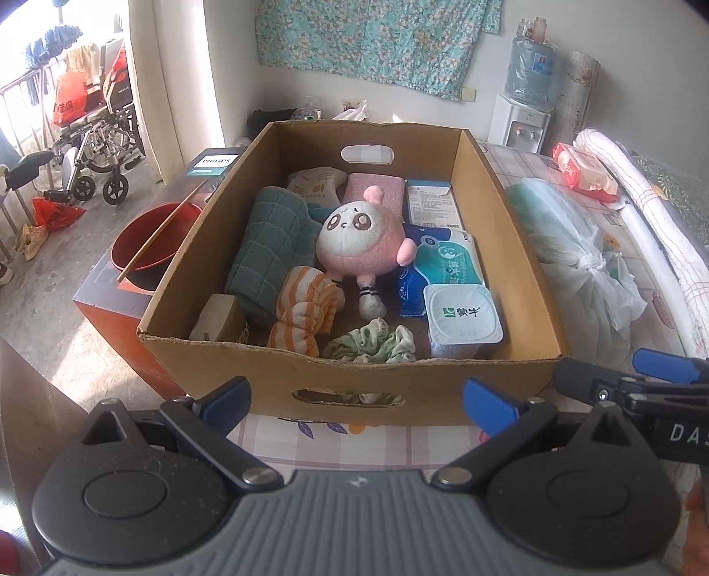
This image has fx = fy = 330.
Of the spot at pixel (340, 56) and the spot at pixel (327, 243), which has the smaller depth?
spot at pixel (327, 243)
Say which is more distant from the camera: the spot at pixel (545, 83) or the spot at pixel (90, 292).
spot at pixel (545, 83)
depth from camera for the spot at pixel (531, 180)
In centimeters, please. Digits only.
35.1
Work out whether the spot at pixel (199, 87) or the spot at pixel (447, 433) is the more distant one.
spot at pixel (199, 87)
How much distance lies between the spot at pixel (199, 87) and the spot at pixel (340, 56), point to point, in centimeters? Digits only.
79.7
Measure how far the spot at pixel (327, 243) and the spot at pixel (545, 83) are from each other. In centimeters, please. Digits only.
174.6
